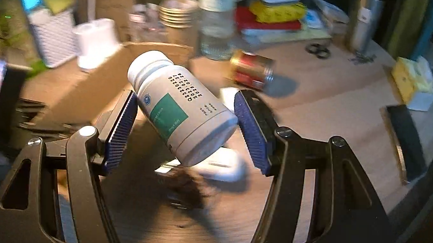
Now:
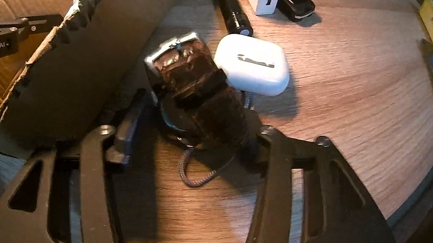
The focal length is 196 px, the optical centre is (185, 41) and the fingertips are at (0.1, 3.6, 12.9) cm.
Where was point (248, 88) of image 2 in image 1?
[213, 178]
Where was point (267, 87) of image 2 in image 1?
[226, 177]
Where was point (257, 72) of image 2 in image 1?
[219, 170]
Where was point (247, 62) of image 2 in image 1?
[213, 165]
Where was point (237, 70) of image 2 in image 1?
[206, 168]
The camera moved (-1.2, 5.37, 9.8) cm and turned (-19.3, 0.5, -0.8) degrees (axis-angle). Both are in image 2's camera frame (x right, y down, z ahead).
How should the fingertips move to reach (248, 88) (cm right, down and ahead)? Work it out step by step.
Match in image 1: (213, 178)
Lens distortion: too large to triangulate
Estimated depth ≈ 11.6 cm
Right of the camera ≈ 3.9 cm
Down from the camera ≈ 2.9 cm
From the fingertips = (right, down, depth) − fingertips = (3.9, 2.9, 11.6) − (0.1, 3.6, 12.9) = (3.8, -0.7, -1.3) cm
If I closed now, would that point be between the fingertips? maybe
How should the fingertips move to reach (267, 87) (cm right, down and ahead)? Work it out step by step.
Match in image 1: (226, 177)
Lens distortion: too large to triangulate
Estimated depth ≈ 11.2 cm
Right of the camera ≈ 5.0 cm
Down from the camera ≈ 2.8 cm
From the fingertips = (right, down, depth) − fingertips = (5.0, 2.8, 11.2) − (0.1, 3.6, 12.9) = (4.9, -0.8, -1.7) cm
If I closed now, would that point be between the fingertips? maybe
